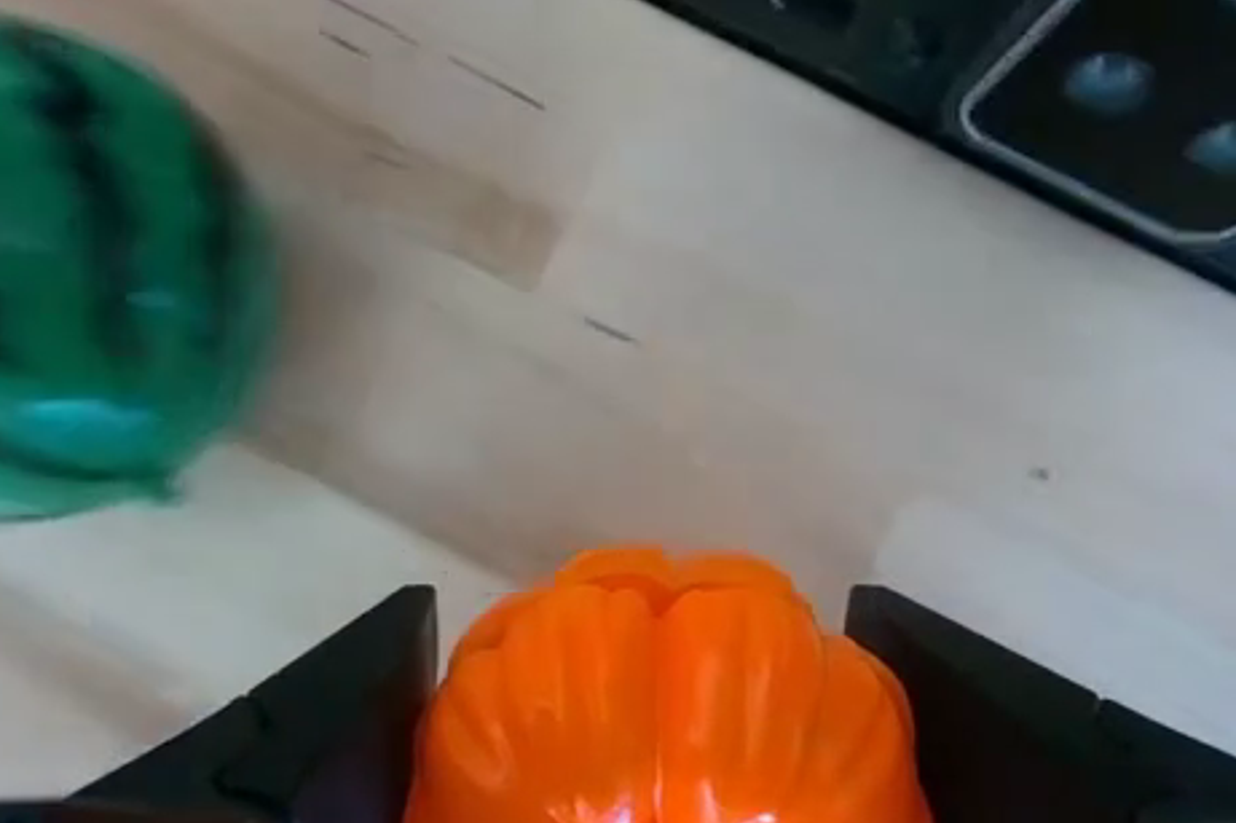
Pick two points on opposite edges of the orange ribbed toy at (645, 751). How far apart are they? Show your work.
Physical span ≈ 4.6 cm
Endpoints: (419, 751), (912, 751)
Span in the image = 912 − 419 = 493 px
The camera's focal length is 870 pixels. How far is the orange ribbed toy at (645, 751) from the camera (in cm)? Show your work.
Depth = focal length × physical span ÷ span in the image = 870 × 4.6 ÷ 493 = 8.1 cm
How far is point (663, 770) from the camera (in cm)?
7.6
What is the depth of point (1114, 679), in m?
0.136
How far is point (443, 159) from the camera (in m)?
0.136
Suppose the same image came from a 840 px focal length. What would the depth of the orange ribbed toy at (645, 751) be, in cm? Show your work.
Depth = focal length × physical span ÷ span in the image = 840 × 4.6 ÷ 493 = 7.8 cm
